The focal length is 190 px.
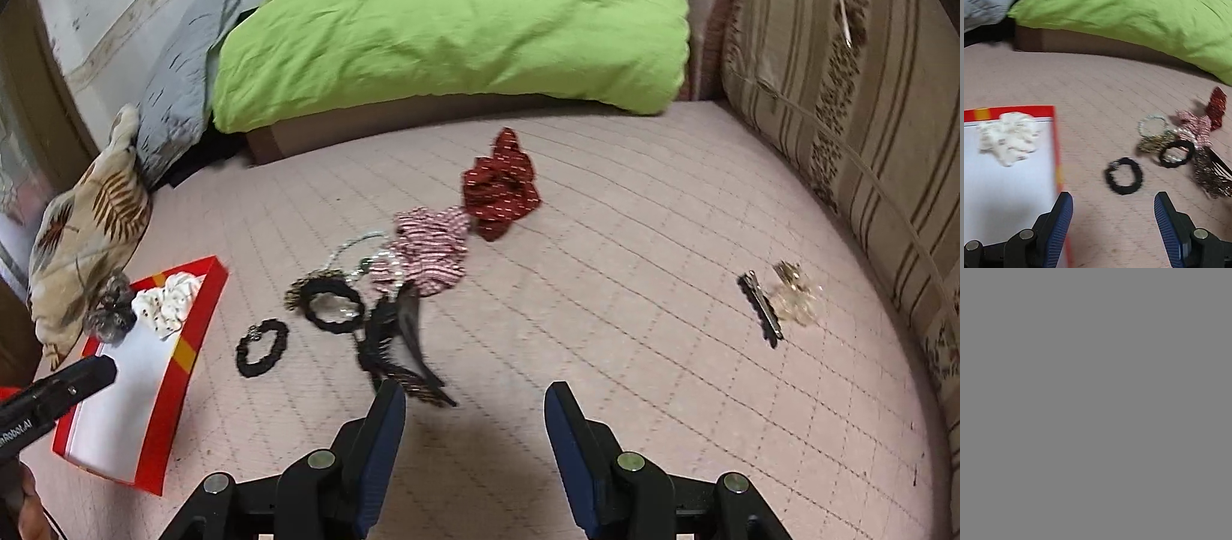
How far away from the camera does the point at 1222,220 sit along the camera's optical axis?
218 millimetres

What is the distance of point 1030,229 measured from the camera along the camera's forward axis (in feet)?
0.254

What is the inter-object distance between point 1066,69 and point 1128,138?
0.780ft

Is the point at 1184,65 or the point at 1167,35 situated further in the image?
the point at 1184,65

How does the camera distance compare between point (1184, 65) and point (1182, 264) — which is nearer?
point (1182, 264)

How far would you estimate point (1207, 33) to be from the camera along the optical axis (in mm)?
403

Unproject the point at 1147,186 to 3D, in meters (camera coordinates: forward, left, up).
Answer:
(0.252, -0.067, -0.071)

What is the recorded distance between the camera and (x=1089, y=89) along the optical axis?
38.5cm

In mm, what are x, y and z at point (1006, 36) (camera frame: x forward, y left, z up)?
(533, 306, 324)

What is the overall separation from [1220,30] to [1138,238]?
54.8cm

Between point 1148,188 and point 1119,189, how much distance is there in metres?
0.042

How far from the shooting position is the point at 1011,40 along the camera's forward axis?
21.04 inches

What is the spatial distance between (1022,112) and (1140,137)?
0.639ft

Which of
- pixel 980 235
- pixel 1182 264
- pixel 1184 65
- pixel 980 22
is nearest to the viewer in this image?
pixel 1182 264

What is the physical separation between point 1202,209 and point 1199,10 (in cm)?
50.3

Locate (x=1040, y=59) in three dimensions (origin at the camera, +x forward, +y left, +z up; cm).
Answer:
(46.9, 15.5, 19.8)

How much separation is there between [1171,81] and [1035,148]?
376 mm

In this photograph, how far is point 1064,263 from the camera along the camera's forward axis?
16.6 centimetres

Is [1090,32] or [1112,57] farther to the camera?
[1112,57]

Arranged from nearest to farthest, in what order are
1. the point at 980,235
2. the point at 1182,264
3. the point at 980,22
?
the point at 1182,264 → the point at 980,235 → the point at 980,22

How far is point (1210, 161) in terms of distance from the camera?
0.817ft

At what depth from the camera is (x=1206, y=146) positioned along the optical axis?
0.279 m

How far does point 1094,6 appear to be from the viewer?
38.5 cm
